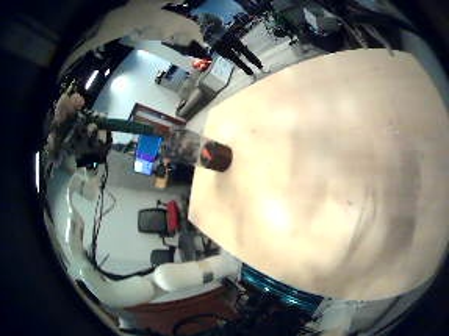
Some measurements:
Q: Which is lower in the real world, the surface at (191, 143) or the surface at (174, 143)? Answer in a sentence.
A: It's the surface at (191, 143).
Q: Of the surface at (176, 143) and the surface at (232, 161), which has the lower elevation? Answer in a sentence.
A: The surface at (232, 161) is lower.
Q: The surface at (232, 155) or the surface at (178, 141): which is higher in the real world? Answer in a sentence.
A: The surface at (178, 141) is higher.
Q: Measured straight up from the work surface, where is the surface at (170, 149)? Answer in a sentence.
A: Its height is 23.3 cm.
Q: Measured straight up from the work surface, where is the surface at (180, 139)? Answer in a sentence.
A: It's 21.4 cm up.
